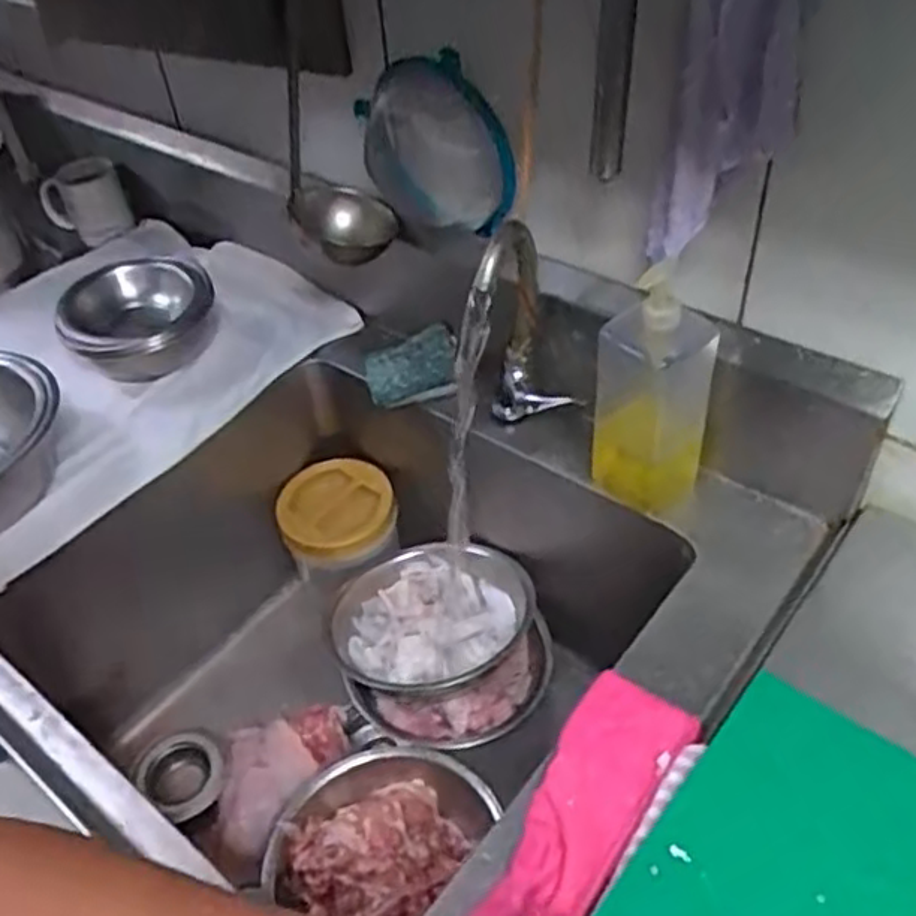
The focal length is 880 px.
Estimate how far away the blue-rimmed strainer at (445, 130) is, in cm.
85.5
